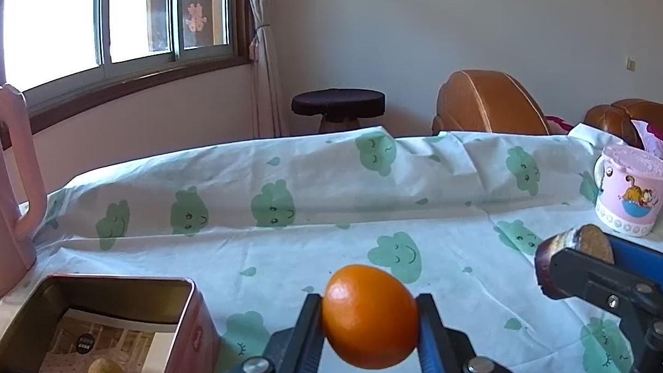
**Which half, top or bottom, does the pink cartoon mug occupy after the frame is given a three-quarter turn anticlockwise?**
Bottom

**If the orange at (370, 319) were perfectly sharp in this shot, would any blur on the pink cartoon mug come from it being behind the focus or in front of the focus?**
Behind the focus

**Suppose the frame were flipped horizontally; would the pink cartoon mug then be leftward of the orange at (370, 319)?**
Yes

